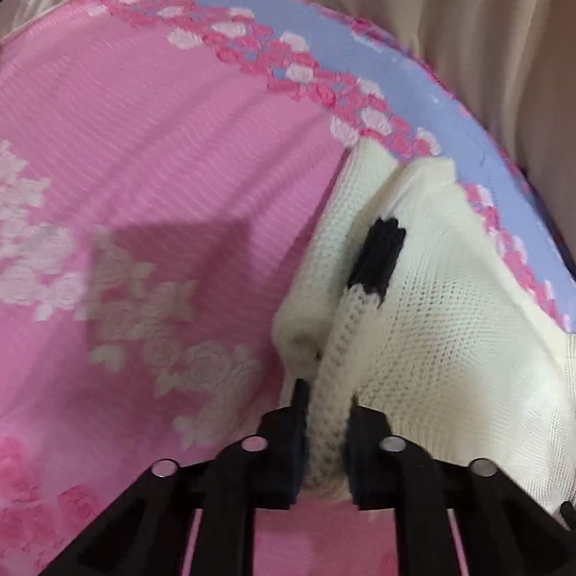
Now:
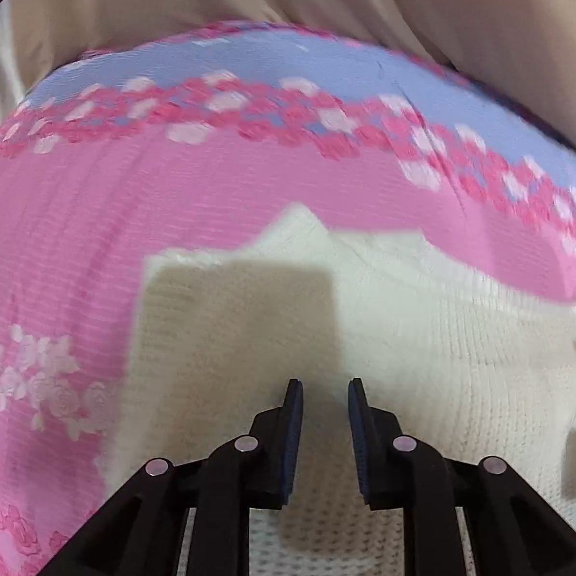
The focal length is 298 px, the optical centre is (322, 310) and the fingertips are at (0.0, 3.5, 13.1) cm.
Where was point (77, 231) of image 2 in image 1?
[221, 165]
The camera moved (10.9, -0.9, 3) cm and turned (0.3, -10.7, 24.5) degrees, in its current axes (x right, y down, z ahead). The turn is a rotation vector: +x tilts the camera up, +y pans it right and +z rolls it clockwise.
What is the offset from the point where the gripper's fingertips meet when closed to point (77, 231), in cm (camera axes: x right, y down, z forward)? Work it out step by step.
Match in image 1: (221, 165)
Lens distortion: too large to triangulate
Depth by eye ≈ 15.5 cm
Right of the camera ≈ -17.7 cm
Down from the camera ≈ -5.7 cm
From the fingertips = (right, down, depth) - fingertips = (-17.7, -5.7, 15.5) - (0.0, 3.5, 13.1) = (-17.7, -9.2, 2.4) cm
Between the fingers? no
